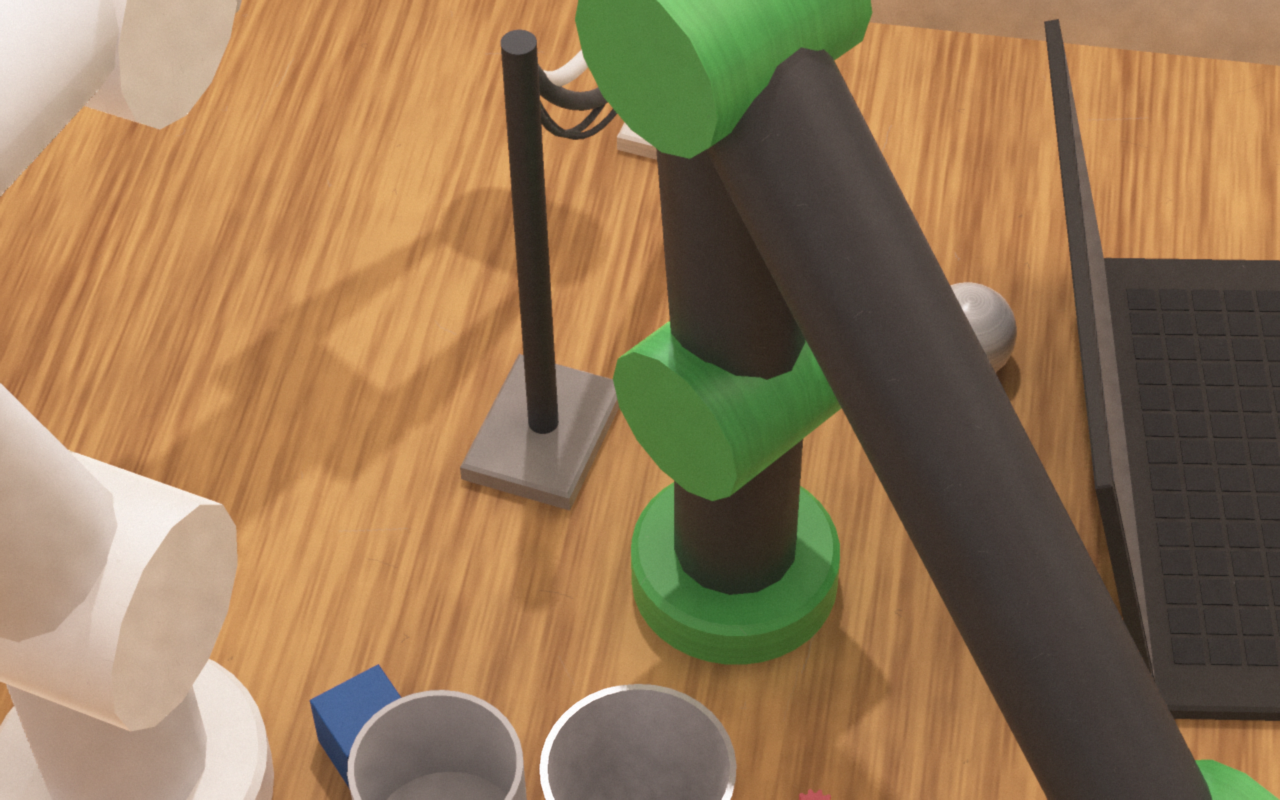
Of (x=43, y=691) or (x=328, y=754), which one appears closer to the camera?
(x=43, y=691)

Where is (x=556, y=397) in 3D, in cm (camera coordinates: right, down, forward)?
(-4.6, -0.1, 136.8)

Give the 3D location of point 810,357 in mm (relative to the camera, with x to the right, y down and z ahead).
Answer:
(81, -20, 1171)

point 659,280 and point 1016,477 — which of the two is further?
point 659,280

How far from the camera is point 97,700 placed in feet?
3.48

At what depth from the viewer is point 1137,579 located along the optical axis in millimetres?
1237

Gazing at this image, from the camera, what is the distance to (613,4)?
100.8cm

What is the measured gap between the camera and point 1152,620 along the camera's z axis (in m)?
1.30

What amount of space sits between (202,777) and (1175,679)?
0.50m

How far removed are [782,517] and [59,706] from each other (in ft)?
1.21

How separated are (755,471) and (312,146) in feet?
1.63

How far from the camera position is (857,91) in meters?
1.58

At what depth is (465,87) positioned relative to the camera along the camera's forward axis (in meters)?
1.58

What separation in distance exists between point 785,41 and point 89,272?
623 millimetres

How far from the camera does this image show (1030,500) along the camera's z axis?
1041mm

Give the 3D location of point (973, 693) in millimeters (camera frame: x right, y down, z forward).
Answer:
(175, 154, 1289)

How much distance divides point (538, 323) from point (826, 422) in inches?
7.65

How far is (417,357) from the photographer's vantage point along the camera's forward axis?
1440 mm

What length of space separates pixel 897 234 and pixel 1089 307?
203 millimetres

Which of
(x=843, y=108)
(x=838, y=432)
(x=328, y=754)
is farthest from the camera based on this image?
(x=838, y=432)

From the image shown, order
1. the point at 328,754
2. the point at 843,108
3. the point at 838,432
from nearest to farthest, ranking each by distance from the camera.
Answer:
1. the point at 843,108
2. the point at 328,754
3. the point at 838,432

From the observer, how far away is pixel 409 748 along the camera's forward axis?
123.2 cm
